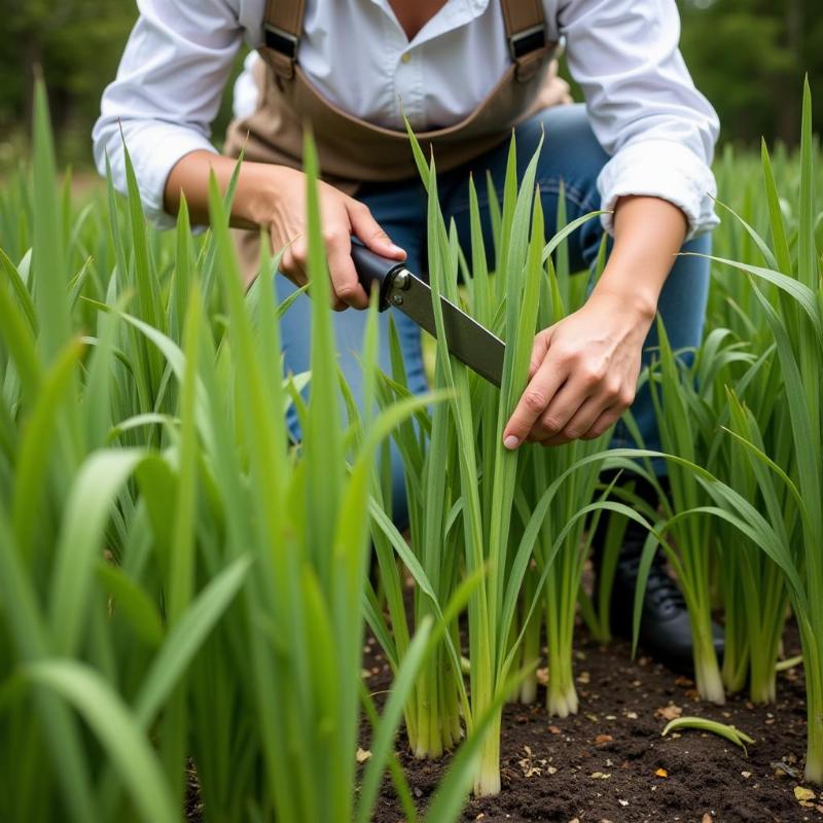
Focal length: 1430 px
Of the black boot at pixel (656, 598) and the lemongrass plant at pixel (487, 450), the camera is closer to the lemongrass plant.
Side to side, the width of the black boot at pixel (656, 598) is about 9 cm.
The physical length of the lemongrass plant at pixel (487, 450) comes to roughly 62 cm.
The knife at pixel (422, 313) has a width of 3 cm.
